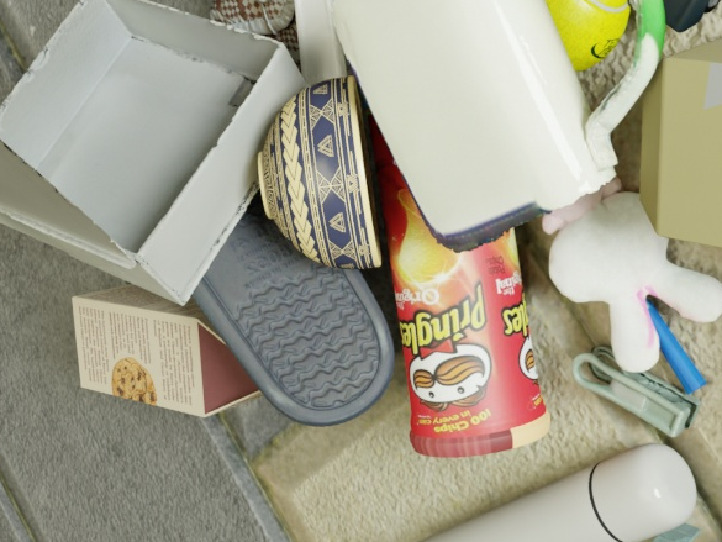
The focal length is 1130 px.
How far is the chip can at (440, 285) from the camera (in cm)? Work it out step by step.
Edges: (371, 118), (418, 451)
Real size across the line of sight: about 20.3 cm
Size in pixels = sqrt((418 - 371)^2 + (451 - 118)^2) = 336 px
Depth = focal length * real size / size in pixels = 1130 * 20.3 / 336 = 68.3 cm
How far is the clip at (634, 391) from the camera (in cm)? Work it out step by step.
Edges: (576, 356), (691, 422)
Real size across the line of sight: about 7.7 cm
Size in pixels = sqrt((691 - 576)^2 + (422 - 356)^2) = 133 px
Depth = focal length * real size / size in pixels = 1130 * 7.7 / 133 = 65.4 cm
